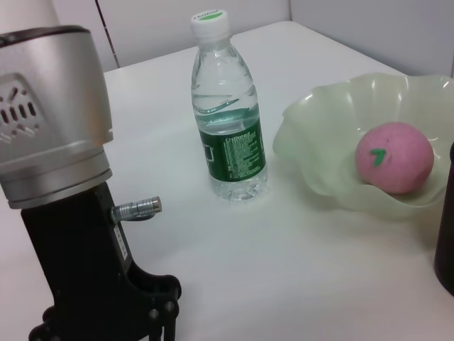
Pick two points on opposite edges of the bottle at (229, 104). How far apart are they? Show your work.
Physical size ≈ 5.7 cm
Edges: (194, 110), (257, 100)
Apparent size = √((257 - 194)² + (110 - 100)²) = 64 px
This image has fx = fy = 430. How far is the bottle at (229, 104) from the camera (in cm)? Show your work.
Distance = focal length × physical size / apparent size = 430 × 5.7 / 64 = 38.3 cm
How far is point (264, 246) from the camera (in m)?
0.378
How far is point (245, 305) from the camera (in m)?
0.332
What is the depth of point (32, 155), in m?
0.223
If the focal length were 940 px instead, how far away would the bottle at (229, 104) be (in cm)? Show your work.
Distance = focal length × physical size / apparent size = 940 × 5.7 / 64 = 83.7 cm
